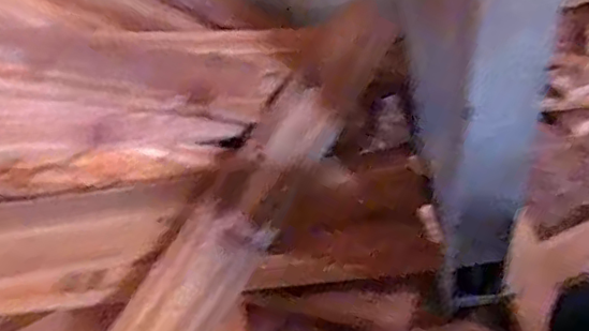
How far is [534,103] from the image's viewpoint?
98.2 cm

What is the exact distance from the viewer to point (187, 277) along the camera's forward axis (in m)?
0.549

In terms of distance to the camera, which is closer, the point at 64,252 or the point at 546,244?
the point at 64,252

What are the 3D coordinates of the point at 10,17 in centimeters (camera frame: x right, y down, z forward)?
(-28.1, -14.6, 66.0)

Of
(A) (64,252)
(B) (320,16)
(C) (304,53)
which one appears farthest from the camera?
(B) (320,16)

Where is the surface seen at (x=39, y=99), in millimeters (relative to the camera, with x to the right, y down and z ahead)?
(-227, -59, 591)

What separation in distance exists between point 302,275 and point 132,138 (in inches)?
8.16

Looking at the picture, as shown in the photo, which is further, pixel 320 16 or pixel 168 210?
pixel 320 16

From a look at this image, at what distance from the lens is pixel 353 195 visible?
67.4cm

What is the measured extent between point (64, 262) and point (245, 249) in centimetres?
15.5

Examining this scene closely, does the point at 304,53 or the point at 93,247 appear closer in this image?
the point at 93,247

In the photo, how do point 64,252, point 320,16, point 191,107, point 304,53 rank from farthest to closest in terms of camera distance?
point 320,16
point 304,53
point 191,107
point 64,252

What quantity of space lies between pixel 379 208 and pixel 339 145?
0.080m

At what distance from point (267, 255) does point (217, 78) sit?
18.6 cm

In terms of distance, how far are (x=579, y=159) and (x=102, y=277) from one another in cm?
71.1

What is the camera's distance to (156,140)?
0.635 m

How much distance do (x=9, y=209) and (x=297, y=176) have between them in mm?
263

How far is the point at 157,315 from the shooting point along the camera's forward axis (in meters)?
0.525

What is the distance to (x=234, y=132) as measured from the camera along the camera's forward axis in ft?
2.123

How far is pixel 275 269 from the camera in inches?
23.65

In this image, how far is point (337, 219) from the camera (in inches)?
25.60

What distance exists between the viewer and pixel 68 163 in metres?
0.607

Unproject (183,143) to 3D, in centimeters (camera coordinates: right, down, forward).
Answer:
(-10.8, -2.2, 64.4)
